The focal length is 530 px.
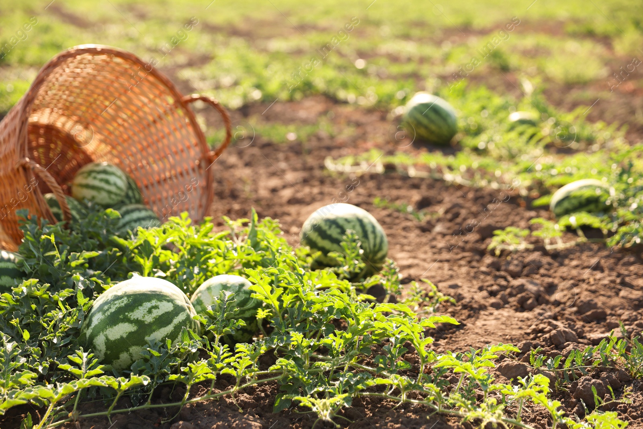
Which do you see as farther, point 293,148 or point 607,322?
point 293,148

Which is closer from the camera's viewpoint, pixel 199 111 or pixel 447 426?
pixel 447 426

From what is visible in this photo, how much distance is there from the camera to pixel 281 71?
842 cm

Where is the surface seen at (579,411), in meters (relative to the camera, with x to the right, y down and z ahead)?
(1.16, 0.89, 2.39)

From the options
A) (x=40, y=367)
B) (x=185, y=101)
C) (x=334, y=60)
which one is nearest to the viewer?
(x=40, y=367)

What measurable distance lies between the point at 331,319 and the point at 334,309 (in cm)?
26

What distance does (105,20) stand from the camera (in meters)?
14.1

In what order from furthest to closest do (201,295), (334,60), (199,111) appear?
(334,60)
(199,111)
(201,295)

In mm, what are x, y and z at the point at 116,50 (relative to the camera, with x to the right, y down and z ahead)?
(-1277, -1023, 3297)

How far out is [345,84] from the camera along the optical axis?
7.82 meters

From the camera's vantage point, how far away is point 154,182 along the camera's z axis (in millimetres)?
4070

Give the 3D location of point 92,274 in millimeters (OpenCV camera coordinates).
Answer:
(-1186, 312, 2740)

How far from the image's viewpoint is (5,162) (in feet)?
10.2

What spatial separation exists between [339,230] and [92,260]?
4.82 ft

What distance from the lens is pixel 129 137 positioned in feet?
13.6

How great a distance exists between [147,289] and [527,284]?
2328 mm

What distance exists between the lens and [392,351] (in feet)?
7.36

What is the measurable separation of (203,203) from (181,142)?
0.55 meters

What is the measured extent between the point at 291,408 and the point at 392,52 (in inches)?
382

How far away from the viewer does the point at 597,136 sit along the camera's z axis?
5.89m

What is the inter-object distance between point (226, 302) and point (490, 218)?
2753 millimetres

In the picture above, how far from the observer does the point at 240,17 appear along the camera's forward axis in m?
15.6

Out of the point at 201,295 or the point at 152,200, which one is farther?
the point at 152,200
